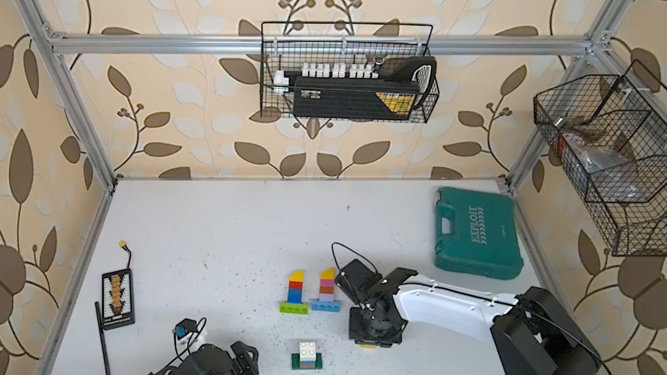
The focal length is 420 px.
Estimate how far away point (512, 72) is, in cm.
99.9
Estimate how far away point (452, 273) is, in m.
1.02
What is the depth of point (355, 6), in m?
0.88
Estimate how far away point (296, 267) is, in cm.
104.1
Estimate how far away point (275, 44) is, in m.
0.91
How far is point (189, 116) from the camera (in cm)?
109.3
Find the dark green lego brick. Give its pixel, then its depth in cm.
(319, 364), 88.3 cm
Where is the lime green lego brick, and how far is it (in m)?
(285, 308), 0.959 m
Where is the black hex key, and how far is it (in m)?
(100, 326), 0.942 m
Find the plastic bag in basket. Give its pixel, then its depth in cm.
(613, 165), 69.7 cm
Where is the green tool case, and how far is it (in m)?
(476, 232), 1.040 m
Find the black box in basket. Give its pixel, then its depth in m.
(391, 93), 0.844 m
